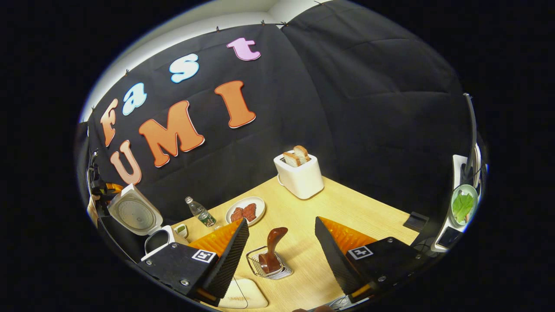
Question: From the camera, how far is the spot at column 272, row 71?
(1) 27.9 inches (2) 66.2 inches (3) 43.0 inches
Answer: (1)

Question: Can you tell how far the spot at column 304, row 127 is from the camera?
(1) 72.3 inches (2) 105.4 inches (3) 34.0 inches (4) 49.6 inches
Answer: (3)

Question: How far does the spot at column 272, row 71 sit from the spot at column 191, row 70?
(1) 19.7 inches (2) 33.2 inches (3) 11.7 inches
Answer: (1)

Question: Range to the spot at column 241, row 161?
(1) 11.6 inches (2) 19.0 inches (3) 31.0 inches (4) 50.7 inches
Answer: (3)

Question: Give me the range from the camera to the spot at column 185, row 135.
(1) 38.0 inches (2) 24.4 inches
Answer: (2)

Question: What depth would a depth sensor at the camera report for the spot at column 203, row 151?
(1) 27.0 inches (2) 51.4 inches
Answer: (1)

